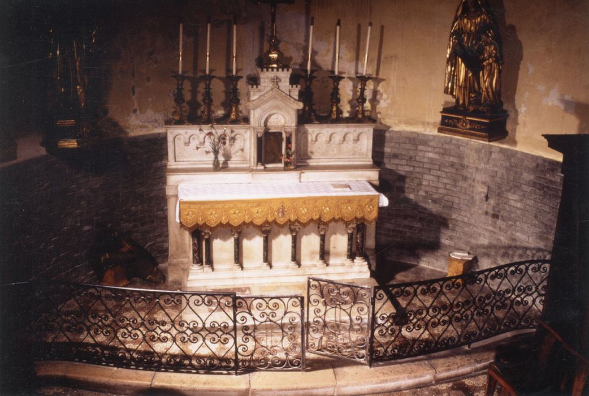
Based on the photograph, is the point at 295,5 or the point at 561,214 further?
the point at 295,5

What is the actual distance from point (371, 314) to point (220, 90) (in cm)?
463

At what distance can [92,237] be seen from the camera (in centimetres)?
777

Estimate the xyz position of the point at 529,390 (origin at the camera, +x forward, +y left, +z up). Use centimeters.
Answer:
(481, -210, -172)

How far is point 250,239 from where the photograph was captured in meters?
7.54

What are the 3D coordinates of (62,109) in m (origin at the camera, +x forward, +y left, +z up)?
(6.28, 2.71, 1.03)

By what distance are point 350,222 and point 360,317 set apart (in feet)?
5.53

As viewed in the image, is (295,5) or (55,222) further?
(295,5)

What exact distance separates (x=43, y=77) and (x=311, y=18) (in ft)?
12.7

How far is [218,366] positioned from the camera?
5.67m

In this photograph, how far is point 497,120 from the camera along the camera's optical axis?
721cm

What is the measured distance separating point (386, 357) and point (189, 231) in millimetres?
2990

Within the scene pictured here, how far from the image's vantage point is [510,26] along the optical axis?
732 cm

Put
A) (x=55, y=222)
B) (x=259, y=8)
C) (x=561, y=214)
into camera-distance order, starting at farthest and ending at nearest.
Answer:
(x=259, y=8) > (x=55, y=222) > (x=561, y=214)

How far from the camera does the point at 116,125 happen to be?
7.88m

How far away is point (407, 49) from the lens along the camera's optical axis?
27.7 feet

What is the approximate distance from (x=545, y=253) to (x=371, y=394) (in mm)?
3250

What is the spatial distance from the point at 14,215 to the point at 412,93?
591 centimetres

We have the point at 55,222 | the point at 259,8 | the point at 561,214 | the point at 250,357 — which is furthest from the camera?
the point at 259,8

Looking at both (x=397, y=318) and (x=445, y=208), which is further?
(x=445, y=208)

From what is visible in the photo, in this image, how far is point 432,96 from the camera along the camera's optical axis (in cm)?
834

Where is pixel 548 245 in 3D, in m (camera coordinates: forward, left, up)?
(7.15, -3.37, -0.63)

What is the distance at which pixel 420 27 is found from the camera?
8.25m
